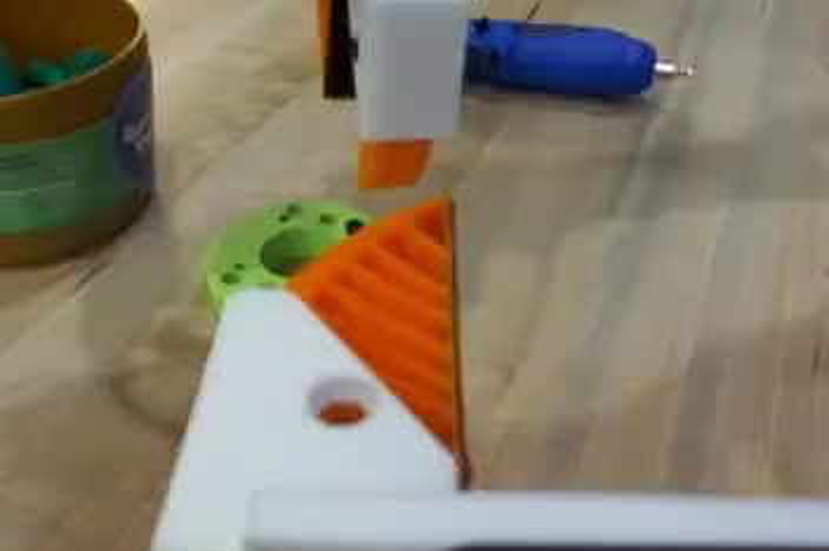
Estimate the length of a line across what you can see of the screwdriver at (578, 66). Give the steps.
Real size ≈ 4.4 cm
Endpoints: (576, 94), (582, 26)
Apparent size = sqrt((582 - 576)^2 + (94 - 26)^2) = 68 px
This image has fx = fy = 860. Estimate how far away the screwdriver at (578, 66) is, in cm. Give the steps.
Depth = focal length * real size / apparent size = 860 * 4.4 / 68 = 55.6 cm
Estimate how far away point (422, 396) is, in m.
0.145
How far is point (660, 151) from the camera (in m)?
0.530
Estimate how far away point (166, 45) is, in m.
0.632
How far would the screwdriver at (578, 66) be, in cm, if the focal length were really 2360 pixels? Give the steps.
Depth = focal length * real size / apparent size = 2360 * 4.4 / 68 = 152.7 cm
